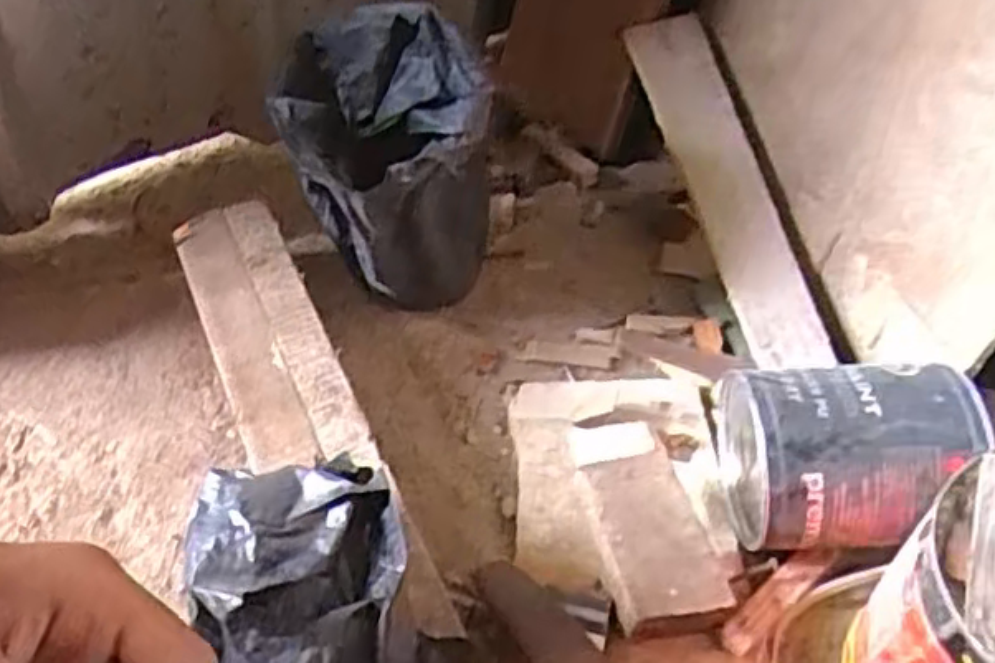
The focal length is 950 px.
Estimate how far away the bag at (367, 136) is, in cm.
65.2
